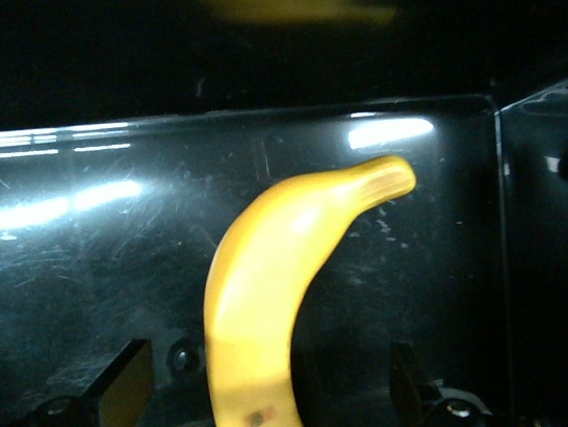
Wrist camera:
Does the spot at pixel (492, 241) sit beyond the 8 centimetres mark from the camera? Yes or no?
Yes
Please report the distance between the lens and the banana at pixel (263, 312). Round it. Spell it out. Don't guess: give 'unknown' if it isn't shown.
Fifteen centimetres
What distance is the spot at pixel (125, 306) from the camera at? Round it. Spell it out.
Eighteen centimetres
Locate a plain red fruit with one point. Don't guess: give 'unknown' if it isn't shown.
unknown
